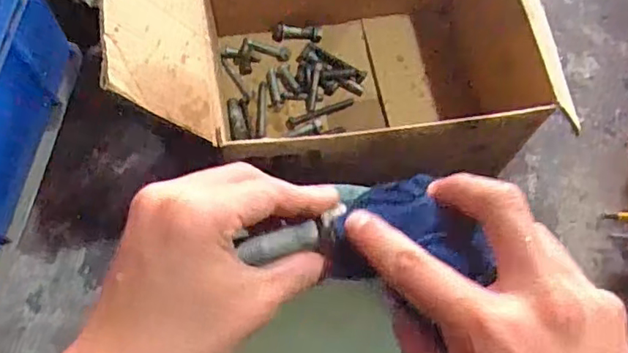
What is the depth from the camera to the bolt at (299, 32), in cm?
93.1
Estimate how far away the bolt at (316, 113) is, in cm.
87.6
